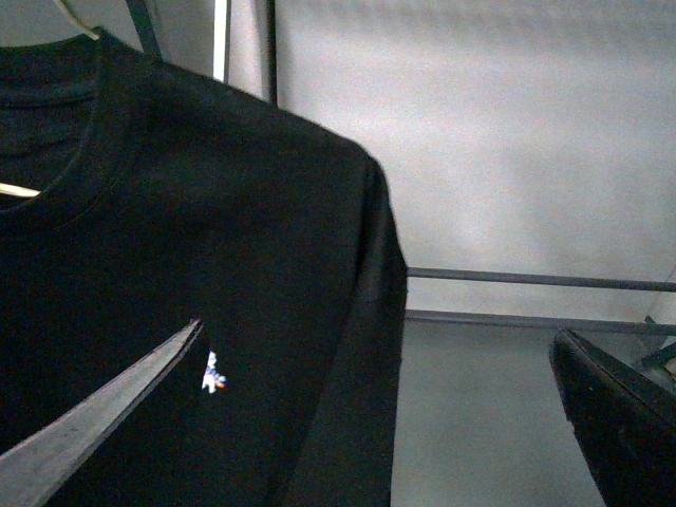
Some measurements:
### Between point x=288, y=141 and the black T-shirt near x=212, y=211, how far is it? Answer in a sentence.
A straight line from the black T-shirt near x=212, y=211 to point x=288, y=141 would be 5.9 centimetres long.

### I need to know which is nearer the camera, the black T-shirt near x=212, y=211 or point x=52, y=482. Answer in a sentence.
Looking at the black T-shirt near x=212, y=211 and point x=52, y=482, what sits nearer the lens is point x=52, y=482.

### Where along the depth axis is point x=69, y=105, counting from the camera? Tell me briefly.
Point x=69, y=105 sits 22.8 centimetres from the camera.

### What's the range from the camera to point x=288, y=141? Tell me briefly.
Measured from the camera, point x=288, y=141 is 24.3 centimetres away.

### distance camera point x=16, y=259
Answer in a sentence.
From where the picture was taken, point x=16, y=259 is about 22.2 centimetres away.

